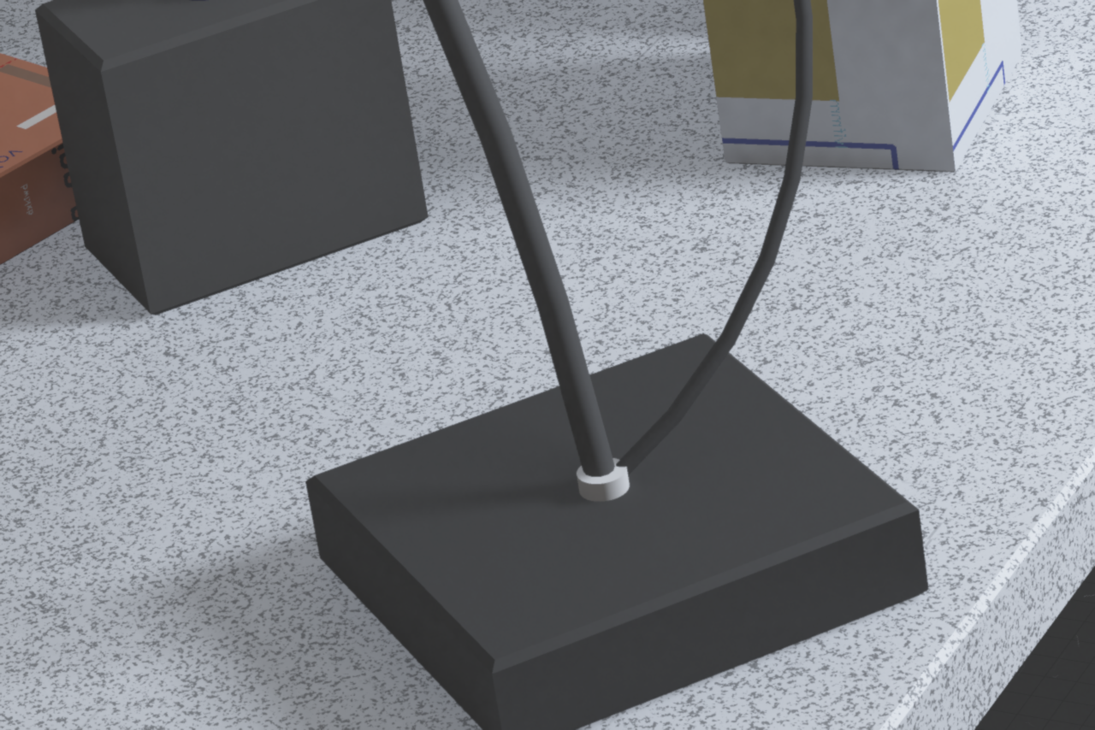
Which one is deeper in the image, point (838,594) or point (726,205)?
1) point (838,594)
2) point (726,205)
2
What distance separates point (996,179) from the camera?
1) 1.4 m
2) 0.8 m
1
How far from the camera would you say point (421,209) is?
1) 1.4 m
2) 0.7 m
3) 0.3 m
1
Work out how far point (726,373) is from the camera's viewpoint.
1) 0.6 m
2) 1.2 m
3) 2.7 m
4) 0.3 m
2
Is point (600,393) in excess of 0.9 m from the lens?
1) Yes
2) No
1
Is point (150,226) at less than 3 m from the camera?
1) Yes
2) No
1
